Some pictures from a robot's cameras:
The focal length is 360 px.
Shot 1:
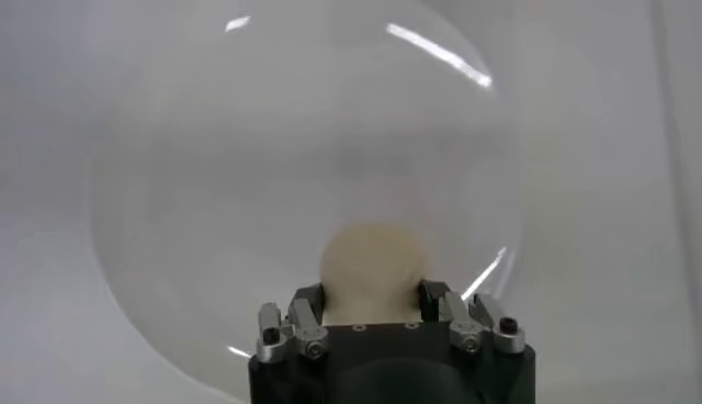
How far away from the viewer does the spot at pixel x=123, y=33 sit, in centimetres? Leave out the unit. 26.6
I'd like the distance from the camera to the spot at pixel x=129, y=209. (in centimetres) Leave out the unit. 24.6
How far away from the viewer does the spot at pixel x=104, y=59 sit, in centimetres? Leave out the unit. 26.2
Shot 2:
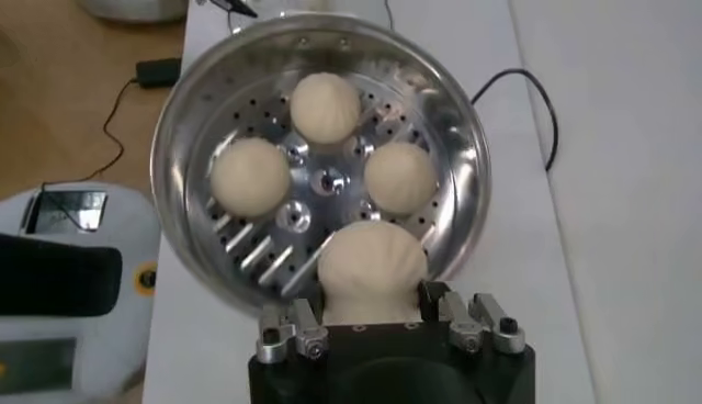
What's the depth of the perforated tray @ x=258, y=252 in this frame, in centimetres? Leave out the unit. 36.0
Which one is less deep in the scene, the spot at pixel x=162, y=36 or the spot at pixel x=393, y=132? spot at pixel x=393, y=132
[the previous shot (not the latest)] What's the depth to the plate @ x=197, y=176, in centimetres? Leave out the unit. 25.8
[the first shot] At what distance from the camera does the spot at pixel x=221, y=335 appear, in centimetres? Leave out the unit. 24.3
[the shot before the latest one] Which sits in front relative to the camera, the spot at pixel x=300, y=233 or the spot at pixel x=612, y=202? spot at pixel x=300, y=233
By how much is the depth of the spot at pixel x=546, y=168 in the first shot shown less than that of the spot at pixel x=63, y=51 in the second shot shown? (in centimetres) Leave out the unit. 105.7
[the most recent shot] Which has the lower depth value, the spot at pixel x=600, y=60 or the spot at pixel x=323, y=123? spot at pixel x=323, y=123
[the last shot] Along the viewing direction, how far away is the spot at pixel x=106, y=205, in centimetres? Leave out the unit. 100.7
